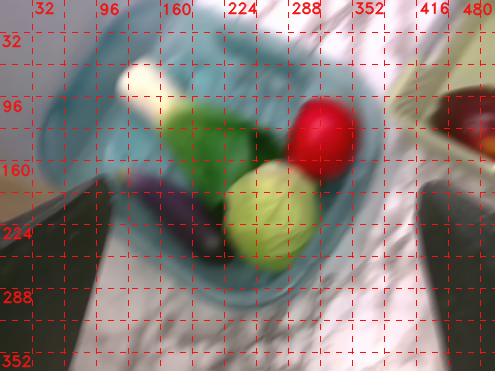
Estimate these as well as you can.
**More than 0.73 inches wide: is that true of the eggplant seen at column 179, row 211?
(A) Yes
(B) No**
A

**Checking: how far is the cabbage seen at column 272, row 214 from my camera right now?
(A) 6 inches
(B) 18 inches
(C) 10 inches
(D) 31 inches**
B

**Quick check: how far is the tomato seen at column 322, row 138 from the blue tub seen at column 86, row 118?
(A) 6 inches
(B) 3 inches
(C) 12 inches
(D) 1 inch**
C

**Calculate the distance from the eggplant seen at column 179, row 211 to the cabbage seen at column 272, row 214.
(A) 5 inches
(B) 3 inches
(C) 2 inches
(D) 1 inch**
A

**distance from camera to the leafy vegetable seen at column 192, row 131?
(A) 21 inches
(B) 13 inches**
A

